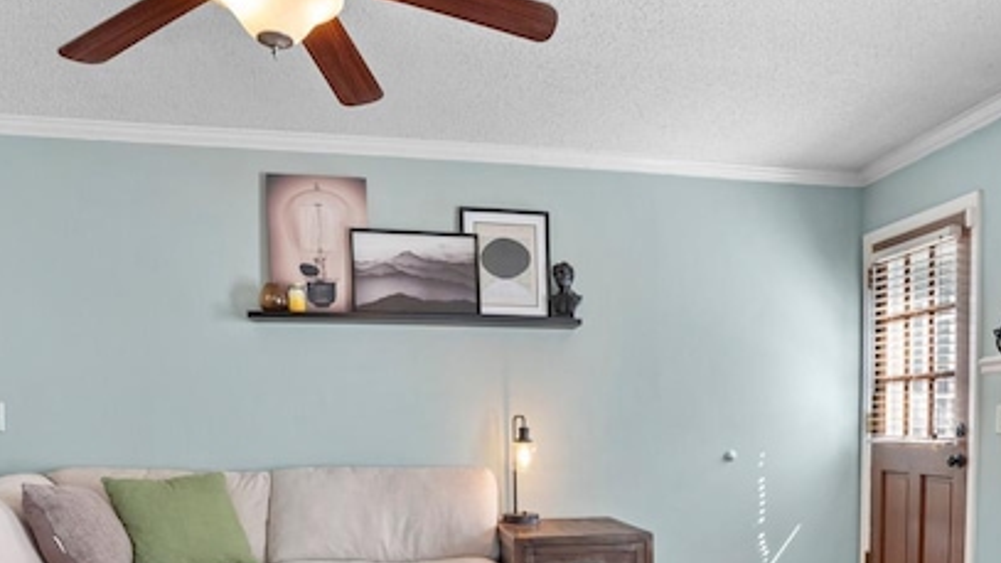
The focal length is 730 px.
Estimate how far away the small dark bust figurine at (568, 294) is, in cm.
363.9
